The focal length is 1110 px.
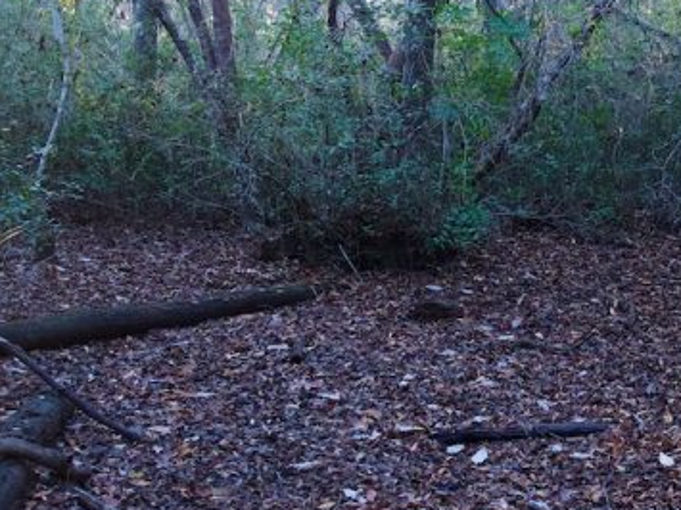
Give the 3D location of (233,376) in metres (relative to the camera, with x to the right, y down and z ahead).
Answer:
(-0.61, 0.70, 6.48)

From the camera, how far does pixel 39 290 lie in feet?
24.4

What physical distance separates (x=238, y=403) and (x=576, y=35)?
4.24 m

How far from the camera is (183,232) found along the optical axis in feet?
30.3

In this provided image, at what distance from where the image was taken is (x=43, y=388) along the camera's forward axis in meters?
5.92

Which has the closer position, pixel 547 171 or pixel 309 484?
pixel 309 484

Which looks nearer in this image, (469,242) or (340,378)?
(340,378)

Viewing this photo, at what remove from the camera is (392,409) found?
6081 mm

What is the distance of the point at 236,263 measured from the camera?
8470 millimetres

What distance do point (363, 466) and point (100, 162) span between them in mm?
4660

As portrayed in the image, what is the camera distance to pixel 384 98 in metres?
8.29

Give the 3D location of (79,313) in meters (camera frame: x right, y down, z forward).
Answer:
(-1.54, 0.35, 6.91)

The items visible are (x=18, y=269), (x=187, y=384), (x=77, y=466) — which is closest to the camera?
(x=77, y=466)

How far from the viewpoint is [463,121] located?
869 cm

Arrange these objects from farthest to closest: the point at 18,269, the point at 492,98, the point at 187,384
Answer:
the point at 492,98 > the point at 18,269 > the point at 187,384

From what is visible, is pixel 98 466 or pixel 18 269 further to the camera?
pixel 18 269

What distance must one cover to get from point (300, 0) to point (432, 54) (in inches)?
43.4

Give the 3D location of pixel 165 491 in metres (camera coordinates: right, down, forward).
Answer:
(-0.77, 1.05, 5.04)

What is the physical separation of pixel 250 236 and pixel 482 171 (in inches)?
76.5

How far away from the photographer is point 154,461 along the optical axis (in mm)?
5318

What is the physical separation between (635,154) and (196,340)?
16.4 feet

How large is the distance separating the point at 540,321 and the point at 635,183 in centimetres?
314

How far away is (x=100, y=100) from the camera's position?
941 centimetres
